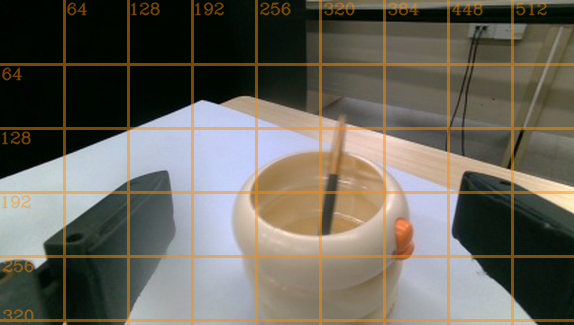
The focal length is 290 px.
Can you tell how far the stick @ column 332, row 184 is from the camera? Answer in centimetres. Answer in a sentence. The stick @ column 332, row 184 sits about 19cm away.
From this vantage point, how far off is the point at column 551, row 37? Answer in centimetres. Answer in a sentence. I'd say 101cm.
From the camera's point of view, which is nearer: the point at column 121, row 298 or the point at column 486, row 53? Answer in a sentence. The point at column 121, row 298 sits closer.
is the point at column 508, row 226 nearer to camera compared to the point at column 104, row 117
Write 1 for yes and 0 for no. 1
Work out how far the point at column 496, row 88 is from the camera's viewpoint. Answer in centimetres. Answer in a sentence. I'd estimate 117cm.
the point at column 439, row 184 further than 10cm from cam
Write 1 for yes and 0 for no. 1
